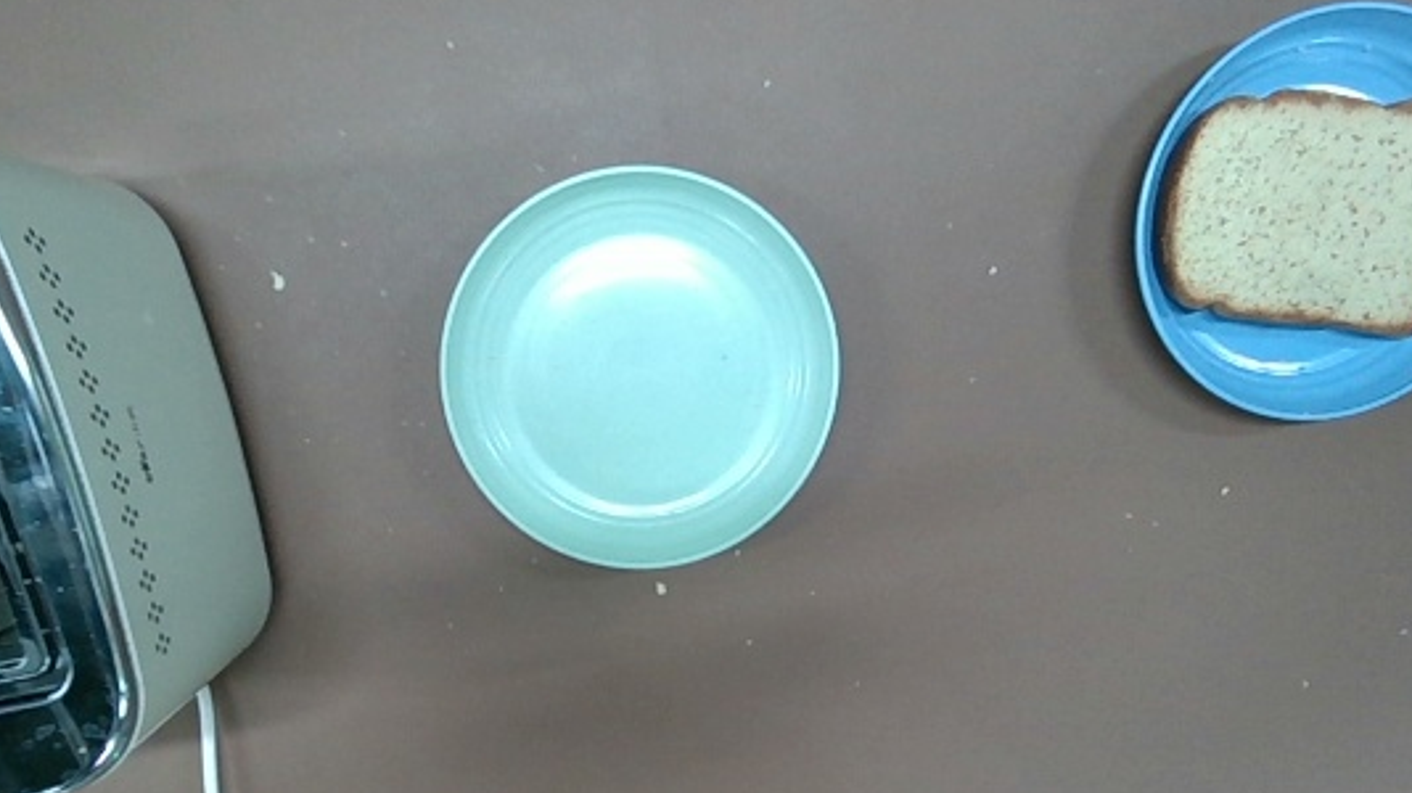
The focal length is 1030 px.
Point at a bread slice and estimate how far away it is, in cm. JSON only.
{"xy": [1307, 199], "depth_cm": 50.1}
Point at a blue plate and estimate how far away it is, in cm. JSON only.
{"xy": [1389, 54], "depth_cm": 50.0}
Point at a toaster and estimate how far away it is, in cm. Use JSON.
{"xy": [9, 392], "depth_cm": 34.8}
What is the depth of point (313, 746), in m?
0.57
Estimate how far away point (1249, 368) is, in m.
0.53
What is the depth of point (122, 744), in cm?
38.7
